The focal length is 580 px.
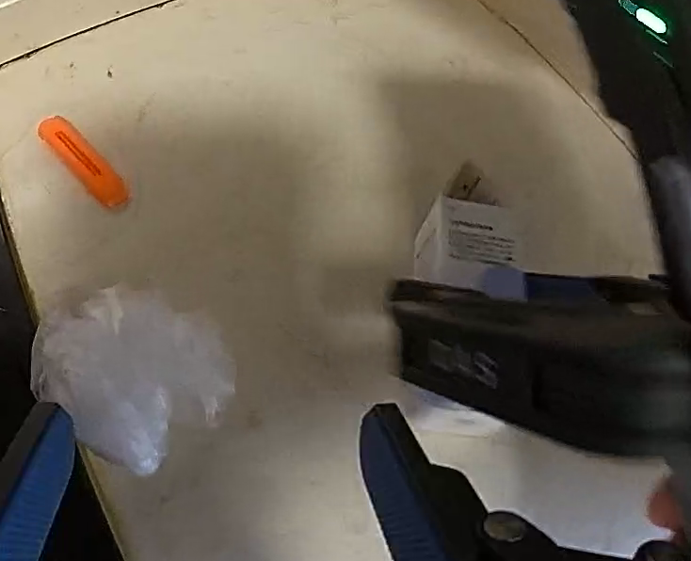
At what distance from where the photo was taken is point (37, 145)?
256mm

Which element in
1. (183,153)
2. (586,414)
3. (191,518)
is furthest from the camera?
(183,153)

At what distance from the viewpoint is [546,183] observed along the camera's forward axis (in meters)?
0.292

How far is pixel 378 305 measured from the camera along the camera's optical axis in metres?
0.247

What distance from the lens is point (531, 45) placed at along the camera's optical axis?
34.5cm

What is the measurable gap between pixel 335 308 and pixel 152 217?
0.300 feet

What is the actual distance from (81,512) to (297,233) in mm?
149

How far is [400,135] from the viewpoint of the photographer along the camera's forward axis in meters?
0.293

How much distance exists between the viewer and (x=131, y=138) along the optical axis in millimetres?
266

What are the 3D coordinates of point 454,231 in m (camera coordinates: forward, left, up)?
(0.218, -0.042, 0.018)

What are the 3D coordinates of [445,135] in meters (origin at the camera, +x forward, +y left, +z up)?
(0.297, -0.055, 0.076)

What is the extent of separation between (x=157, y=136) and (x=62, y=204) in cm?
5.9

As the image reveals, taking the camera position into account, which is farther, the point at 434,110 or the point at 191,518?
the point at 434,110

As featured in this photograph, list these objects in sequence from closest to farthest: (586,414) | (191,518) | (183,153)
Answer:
(586,414) → (191,518) → (183,153)

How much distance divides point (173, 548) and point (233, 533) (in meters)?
0.023

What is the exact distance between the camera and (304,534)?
20.2 centimetres

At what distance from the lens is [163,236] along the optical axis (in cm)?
24.5

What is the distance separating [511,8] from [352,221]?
0.671ft

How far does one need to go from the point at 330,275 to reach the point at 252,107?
102mm

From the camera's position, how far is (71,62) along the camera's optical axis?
284mm

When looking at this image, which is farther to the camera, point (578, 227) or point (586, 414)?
point (578, 227)

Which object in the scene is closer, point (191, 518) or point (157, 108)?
point (191, 518)

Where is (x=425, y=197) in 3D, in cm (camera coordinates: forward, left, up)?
(27.7, -3.9, 4.0)
